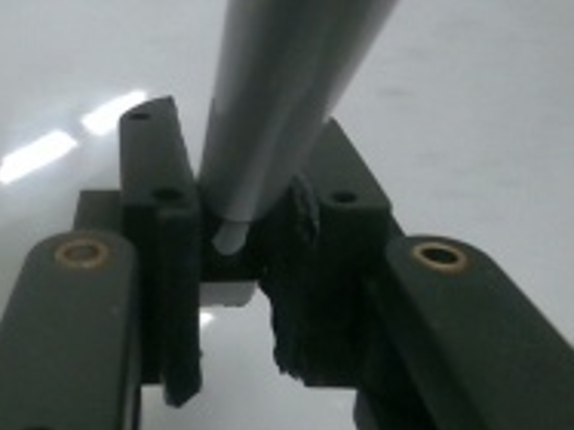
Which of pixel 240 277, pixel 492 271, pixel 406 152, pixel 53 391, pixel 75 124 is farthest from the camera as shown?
pixel 406 152

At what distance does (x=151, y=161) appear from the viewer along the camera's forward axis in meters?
0.095

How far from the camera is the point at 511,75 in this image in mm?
238

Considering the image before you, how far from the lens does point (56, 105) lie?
0.126 meters

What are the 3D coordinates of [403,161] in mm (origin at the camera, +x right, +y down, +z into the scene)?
(31, -15, 190)

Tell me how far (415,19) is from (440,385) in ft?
0.532

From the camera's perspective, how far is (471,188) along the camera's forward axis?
0.678ft

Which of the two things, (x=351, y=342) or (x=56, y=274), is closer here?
(x=56, y=274)

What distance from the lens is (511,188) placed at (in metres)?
0.220

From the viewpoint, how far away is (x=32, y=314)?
0.066 m

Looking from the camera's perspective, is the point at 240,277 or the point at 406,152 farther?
the point at 406,152

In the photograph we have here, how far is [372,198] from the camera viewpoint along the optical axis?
9.0 centimetres

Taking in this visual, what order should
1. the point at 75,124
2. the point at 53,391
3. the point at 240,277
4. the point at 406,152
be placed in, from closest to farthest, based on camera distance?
1. the point at 53,391
2. the point at 240,277
3. the point at 75,124
4. the point at 406,152

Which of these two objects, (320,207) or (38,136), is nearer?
(320,207)

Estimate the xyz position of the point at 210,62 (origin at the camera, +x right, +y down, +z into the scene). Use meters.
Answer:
(-0.018, -0.035, 0.154)

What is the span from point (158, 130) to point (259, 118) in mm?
37

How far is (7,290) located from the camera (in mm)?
111

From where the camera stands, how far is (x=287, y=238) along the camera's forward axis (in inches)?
3.81

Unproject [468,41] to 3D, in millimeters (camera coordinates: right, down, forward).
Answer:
(57, -56, 226)

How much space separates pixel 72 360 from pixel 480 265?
4.9 centimetres
